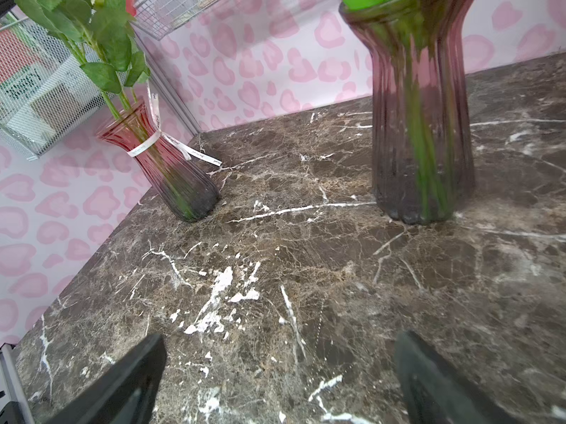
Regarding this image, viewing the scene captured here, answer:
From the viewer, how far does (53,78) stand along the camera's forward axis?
483mm

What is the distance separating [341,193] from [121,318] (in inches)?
16.88

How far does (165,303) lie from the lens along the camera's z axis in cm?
38.6

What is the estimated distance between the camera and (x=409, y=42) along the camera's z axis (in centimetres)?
17.7

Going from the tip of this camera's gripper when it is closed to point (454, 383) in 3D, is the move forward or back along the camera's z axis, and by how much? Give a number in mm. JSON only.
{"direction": "back", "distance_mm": 29}

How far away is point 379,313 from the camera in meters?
0.248

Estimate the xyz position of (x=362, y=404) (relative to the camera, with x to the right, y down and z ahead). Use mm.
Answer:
(69, 156, 209)

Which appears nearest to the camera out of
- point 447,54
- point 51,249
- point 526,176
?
point 447,54

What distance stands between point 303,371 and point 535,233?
258 millimetres

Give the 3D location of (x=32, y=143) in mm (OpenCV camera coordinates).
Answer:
(-509, -129, 464)

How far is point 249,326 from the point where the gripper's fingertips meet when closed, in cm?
22.3

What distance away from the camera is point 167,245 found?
48.7 centimetres

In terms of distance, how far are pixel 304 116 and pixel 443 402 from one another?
572 millimetres

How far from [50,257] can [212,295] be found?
529 mm

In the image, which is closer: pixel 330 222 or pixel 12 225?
pixel 330 222

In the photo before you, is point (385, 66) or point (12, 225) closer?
point (385, 66)

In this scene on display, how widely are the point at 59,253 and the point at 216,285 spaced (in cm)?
52.5

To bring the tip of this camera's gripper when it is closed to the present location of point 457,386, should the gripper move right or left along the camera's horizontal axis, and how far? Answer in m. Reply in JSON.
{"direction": "right", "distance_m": 0.050}

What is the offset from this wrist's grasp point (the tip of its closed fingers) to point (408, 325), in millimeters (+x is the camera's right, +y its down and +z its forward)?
(122, 50, 135)

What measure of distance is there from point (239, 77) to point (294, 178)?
38.1 cm

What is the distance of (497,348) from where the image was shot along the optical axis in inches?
7.75

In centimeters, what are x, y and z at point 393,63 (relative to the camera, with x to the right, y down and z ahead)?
(8.8, -11.1, 19.4)

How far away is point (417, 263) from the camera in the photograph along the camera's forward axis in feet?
0.860

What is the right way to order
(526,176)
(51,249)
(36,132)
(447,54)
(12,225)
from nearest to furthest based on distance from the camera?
(447,54), (526,176), (36,132), (12,225), (51,249)

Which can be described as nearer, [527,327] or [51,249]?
[527,327]

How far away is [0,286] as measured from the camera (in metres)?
0.512

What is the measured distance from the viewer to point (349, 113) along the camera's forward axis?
0.502 metres
